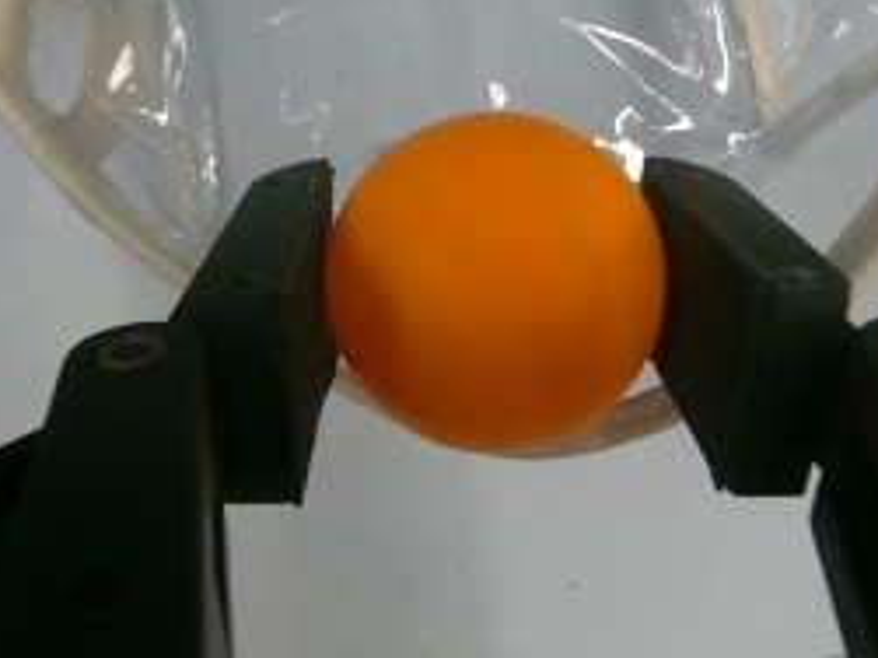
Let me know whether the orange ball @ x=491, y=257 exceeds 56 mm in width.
No
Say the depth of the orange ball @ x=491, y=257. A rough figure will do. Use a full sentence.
The orange ball @ x=491, y=257 appears at a camera distance of 3 in.
